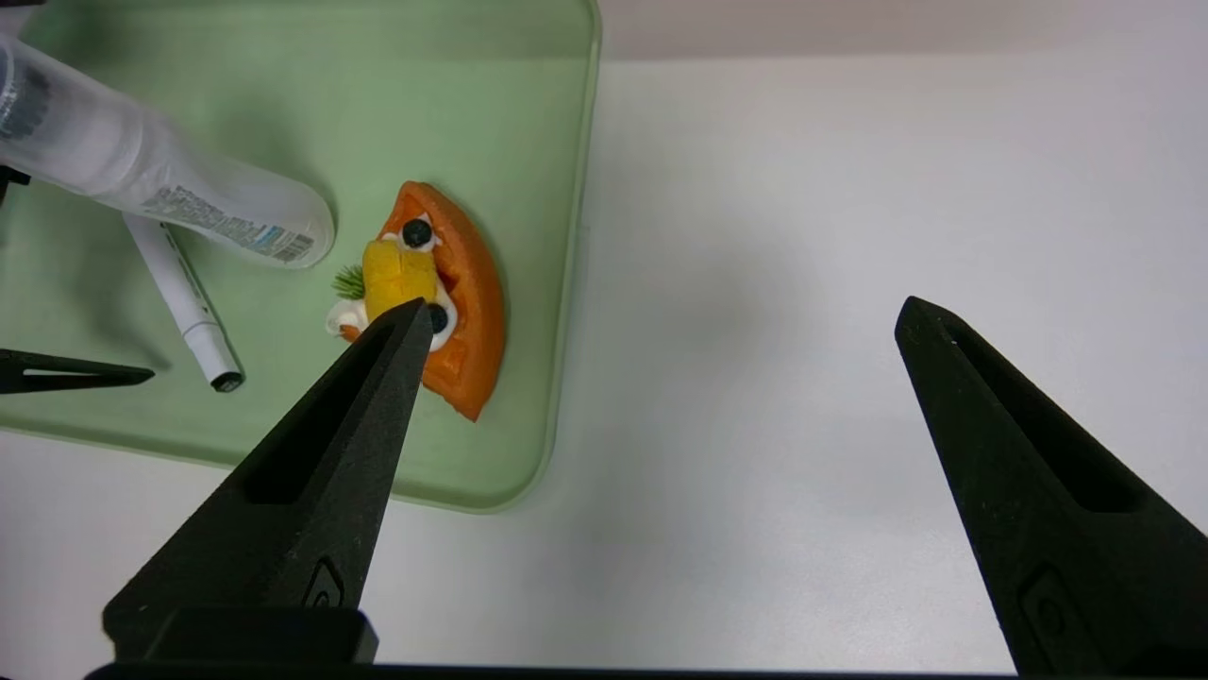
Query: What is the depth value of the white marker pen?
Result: Close to 334 millimetres.
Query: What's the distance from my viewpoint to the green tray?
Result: Close to 318 millimetres.
